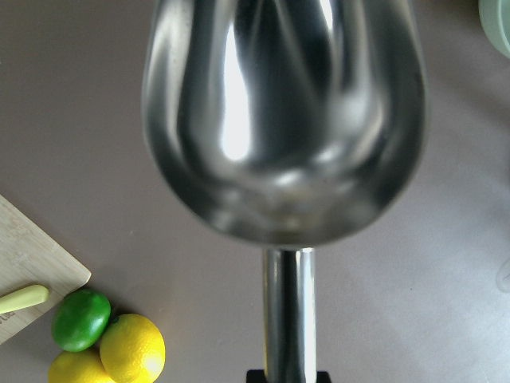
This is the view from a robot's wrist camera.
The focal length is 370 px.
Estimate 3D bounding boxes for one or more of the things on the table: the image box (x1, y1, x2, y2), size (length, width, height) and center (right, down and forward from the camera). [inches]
1. green lime: [52, 289, 111, 352], [2.2, 1.8, 2.1], [-7.1, 5.0, 15.2] in

